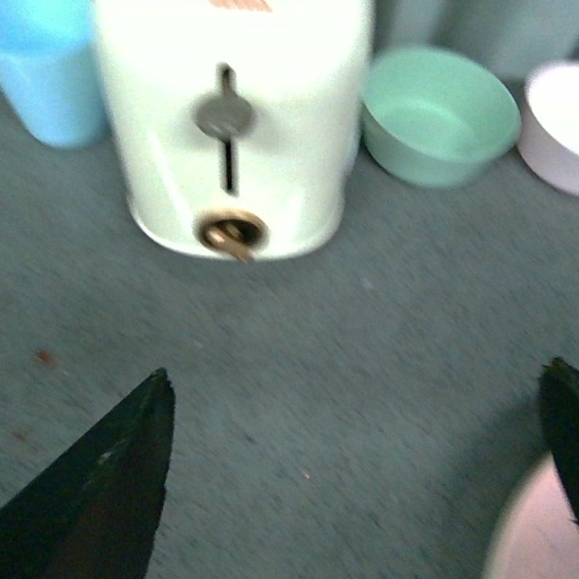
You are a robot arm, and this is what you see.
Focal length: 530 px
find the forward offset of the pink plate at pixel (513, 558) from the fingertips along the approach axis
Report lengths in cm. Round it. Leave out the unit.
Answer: 7
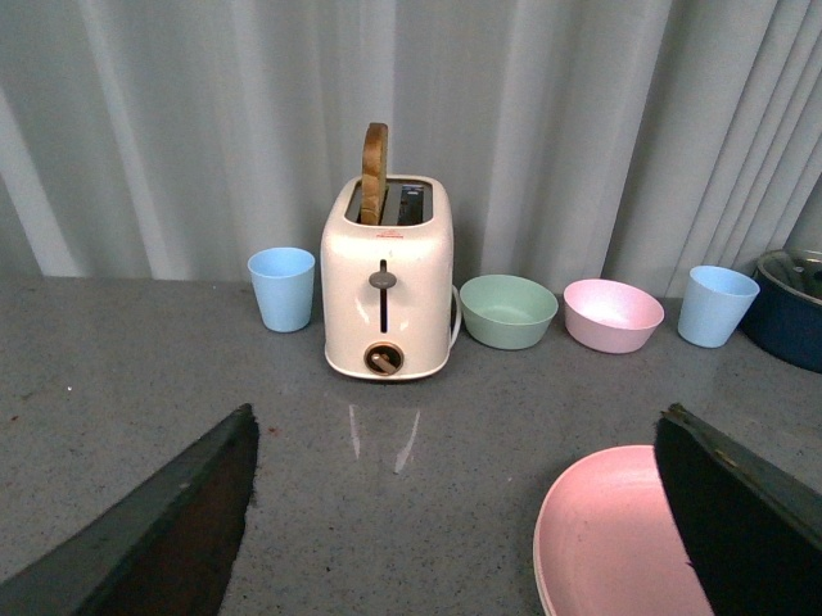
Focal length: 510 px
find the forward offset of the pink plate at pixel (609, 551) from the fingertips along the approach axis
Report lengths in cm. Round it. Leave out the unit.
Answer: 16
